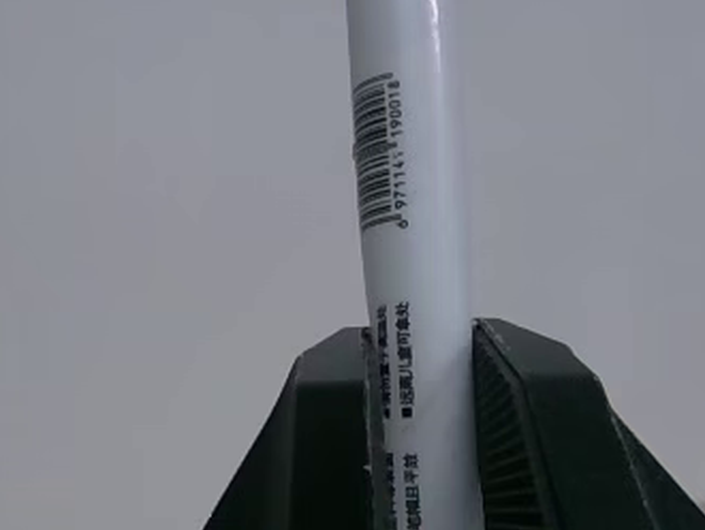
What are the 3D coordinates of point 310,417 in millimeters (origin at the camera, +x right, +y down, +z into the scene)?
(-3, 13, 70)

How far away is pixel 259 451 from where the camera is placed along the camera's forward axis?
7.0 centimetres

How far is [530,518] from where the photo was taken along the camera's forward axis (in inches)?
2.55

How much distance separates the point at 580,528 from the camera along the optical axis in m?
0.061

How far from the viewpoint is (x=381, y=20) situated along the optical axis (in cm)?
9.6

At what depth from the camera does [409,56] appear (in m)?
0.095

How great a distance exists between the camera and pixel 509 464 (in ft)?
0.240

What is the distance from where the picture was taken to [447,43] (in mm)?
97

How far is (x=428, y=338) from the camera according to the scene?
0.298ft

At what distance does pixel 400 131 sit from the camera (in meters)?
0.094
